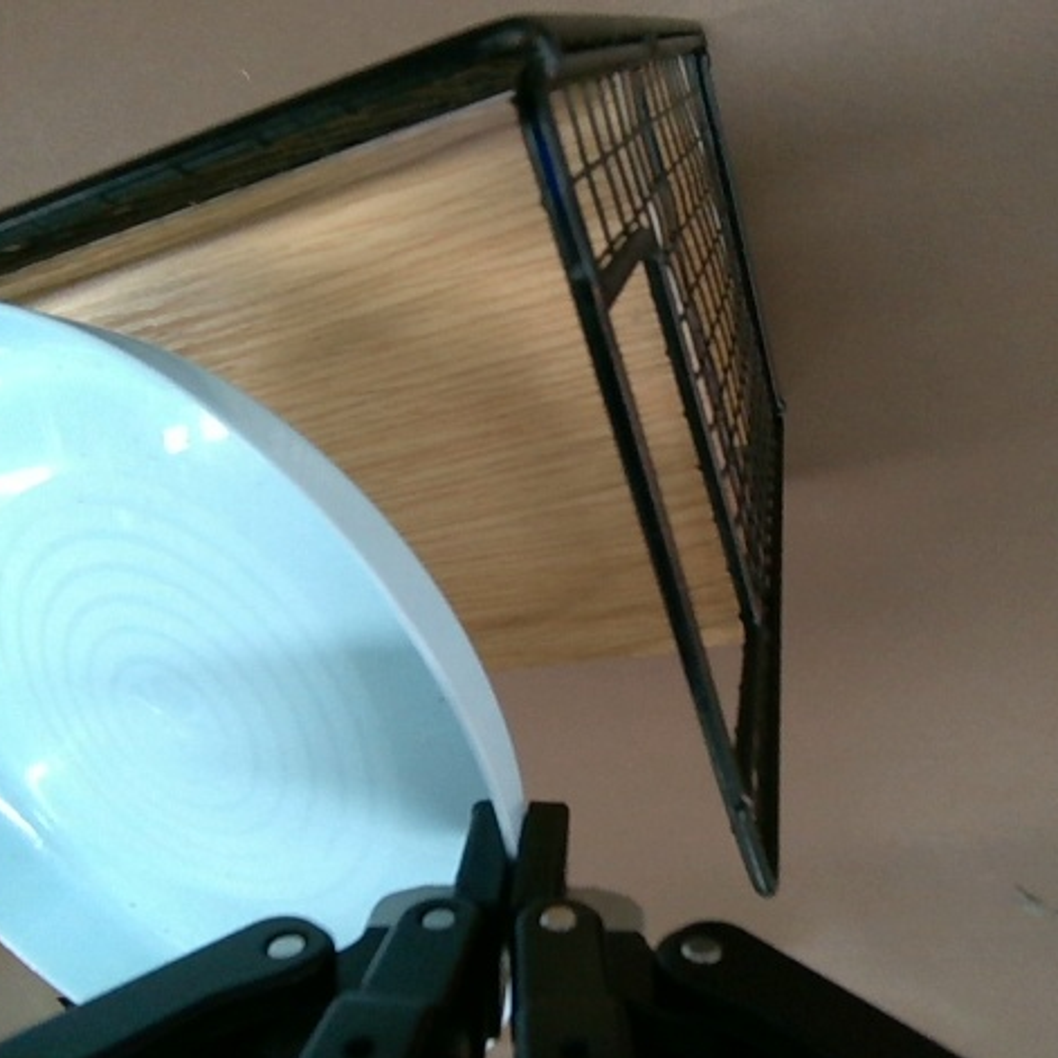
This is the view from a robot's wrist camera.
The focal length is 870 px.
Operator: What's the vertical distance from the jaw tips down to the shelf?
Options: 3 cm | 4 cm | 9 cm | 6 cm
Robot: 9 cm
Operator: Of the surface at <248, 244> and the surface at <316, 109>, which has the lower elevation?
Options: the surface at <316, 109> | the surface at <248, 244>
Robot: the surface at <248, 244>
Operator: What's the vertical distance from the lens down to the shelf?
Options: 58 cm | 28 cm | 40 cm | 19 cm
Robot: 19 cm
